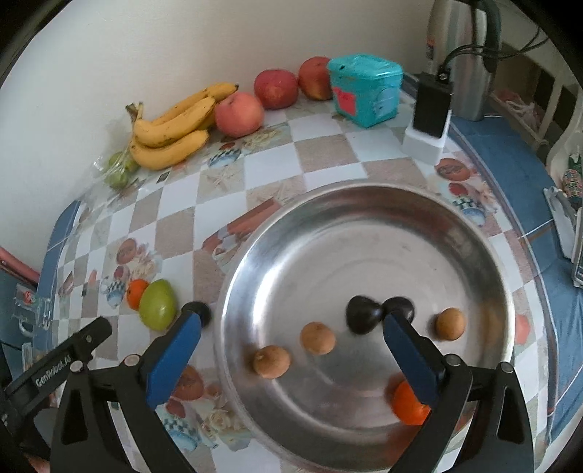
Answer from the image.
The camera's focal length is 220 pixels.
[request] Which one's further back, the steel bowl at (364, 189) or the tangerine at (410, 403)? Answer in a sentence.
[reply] Of the steel bowl at (364, 189) and the tangerine at (410, 403), the more distant from the viewpoint is the steel bowl.
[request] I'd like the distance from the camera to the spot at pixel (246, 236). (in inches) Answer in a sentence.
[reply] In this image, the depth of the spot at pixel (246, 236) is roughly 8.6 in.
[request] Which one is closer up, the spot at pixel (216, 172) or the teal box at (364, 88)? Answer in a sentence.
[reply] Weighing the spot at pixel (216, 172) against the teal box at (364, 88) for camera distance, the nearer is the teal box at (364, 88).
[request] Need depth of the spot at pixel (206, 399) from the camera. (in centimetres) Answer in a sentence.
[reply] In camera coordinates, the spot at pixel (206, 399) has a depth of 15.9 cm.
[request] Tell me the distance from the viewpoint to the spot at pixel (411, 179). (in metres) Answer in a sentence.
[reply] Measured from the camera, the spot at pixel (411, 179) is 0.206 m away.
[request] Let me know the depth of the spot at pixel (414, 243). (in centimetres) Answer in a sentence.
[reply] In this image, the depth of the spot at pixel (414, 243) is roughly 17.6 cm.
